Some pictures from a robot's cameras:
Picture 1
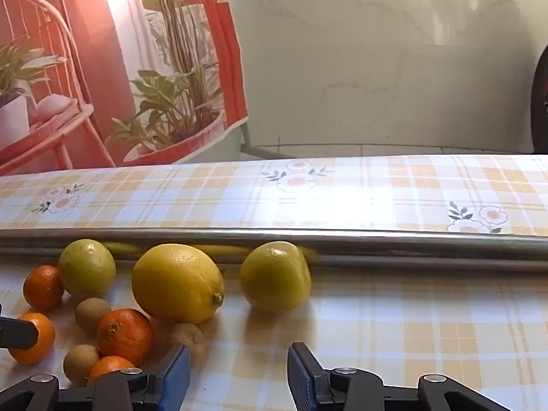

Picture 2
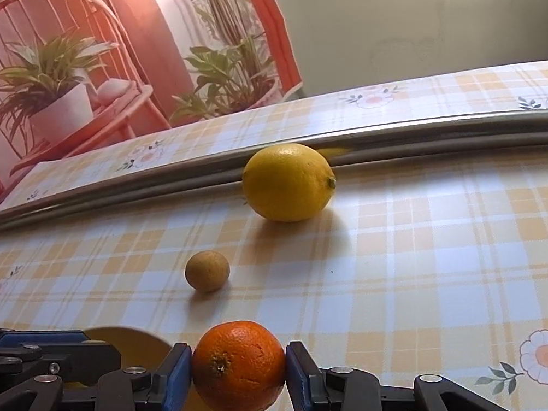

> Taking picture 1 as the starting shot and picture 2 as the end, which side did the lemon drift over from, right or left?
left
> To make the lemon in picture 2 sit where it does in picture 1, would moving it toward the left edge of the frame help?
yes
